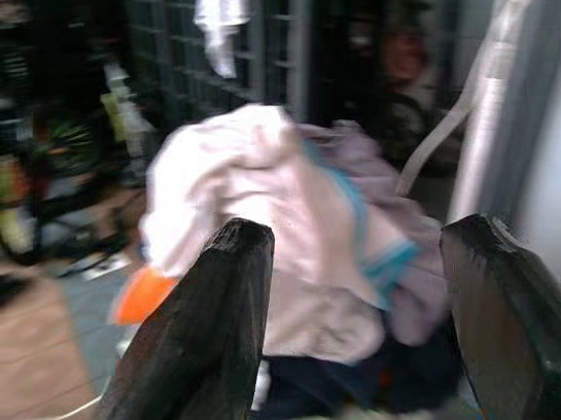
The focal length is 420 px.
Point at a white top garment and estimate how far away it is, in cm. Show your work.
Pixel: (241, 164)
Endpoints: (168, 138), (375, 350)
Size in the image = sqrt((375 - 168)^2 + (350 - 138)^2) = 296 px
Real size ≈ 24.5 cm
Depth = focal length * real size / size in the image = 420 * 24.5 / 296 = 34.8 cm
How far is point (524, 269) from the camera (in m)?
0.071
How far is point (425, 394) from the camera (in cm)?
34.5
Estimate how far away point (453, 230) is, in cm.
9.9
